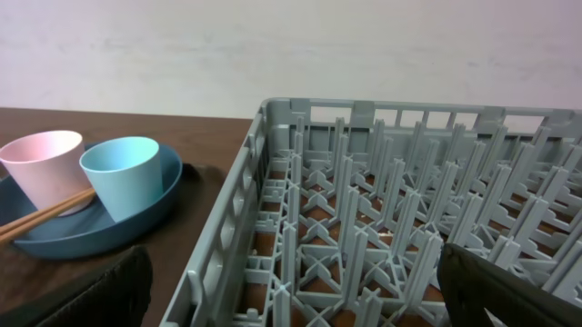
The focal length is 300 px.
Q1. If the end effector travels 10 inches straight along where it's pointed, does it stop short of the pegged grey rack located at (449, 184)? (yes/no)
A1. No.

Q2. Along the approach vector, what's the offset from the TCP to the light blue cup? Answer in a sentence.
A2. The axial distance from the jaws to the light blue cup is 7.1 inches.

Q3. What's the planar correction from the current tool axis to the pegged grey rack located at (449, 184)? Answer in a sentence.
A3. It's 7.0 inches right and 3.4 inches down in the gripper's frame.

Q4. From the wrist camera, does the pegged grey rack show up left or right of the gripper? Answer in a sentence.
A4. Compared with the jaws, the pegged grey rack is off to the right.

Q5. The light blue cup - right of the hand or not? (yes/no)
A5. No.

